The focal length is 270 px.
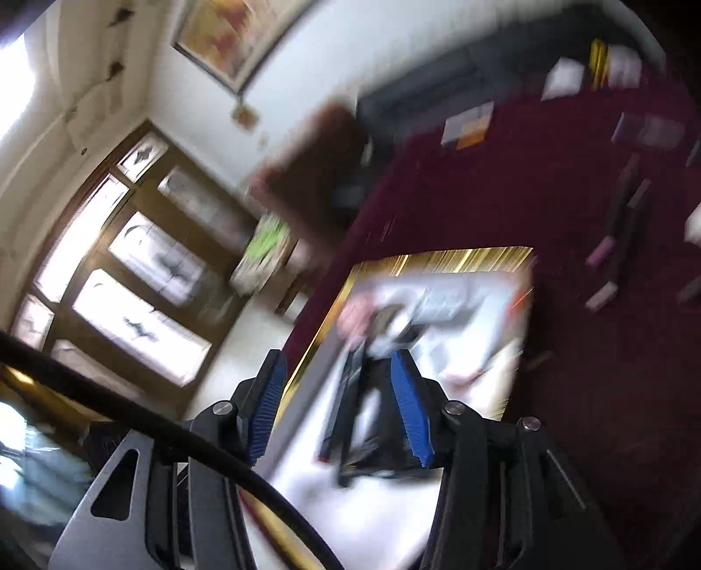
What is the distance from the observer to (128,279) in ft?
7.811

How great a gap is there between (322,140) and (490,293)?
145.0 centimetres

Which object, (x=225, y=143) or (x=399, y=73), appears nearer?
(x=399, y=73)

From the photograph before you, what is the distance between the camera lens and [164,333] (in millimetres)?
2603

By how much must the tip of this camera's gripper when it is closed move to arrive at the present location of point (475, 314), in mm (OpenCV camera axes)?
(125, -15, 99)

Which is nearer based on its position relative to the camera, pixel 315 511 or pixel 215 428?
pixel 215 428

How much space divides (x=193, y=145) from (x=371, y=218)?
120.76 inches

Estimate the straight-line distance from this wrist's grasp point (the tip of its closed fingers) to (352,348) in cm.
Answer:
20.5

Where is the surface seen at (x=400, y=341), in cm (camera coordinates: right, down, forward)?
(6.6, 5.3, 27.9)

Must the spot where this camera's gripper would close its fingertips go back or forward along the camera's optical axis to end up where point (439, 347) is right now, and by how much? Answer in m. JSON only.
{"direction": "forward", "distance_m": 0.108}

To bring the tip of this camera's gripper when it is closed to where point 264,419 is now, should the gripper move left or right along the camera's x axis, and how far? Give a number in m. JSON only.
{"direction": "left", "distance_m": 0.025}

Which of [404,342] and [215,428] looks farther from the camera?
[404,342]

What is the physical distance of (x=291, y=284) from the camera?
1.374m

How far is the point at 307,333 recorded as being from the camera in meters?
0.459

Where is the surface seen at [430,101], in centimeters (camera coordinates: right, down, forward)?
(46.6, -95.1, 106.9)

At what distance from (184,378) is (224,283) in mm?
1241

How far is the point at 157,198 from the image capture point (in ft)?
8.276

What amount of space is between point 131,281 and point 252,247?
1499 mm

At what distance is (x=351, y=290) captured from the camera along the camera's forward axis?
1.268 feet

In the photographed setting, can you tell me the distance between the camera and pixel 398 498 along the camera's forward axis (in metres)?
0.186

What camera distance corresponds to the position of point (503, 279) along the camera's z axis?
0.225 meters

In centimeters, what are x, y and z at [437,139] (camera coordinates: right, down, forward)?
(25.1, -38.3, 58.1)

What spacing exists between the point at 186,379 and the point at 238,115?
2.839 m

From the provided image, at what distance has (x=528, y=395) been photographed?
0.173m

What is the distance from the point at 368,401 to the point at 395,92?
1516 mm

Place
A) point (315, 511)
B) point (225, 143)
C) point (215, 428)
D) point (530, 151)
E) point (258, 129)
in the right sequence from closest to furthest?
point (215, 428), point (315, 511), point (530, 151), point (258, 129), point (225, 143)

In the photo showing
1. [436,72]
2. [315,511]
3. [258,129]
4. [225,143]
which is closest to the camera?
[315,511]
